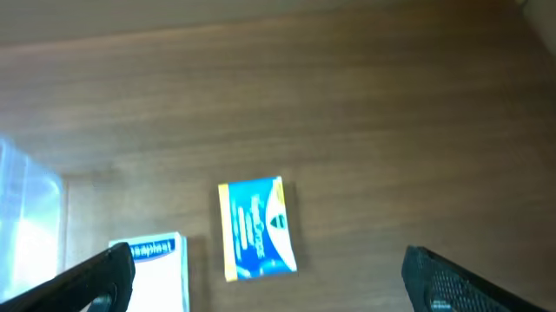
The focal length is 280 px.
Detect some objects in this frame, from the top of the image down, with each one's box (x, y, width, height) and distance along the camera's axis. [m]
1. clear plastic container: [0, 137, 63, 166]; 0.372 m
2. blue and yellow packet: [218, 177, 79, 105]; 0.324 m
3. white and blue box: [109, 232, 80, 80]; 0.299 m

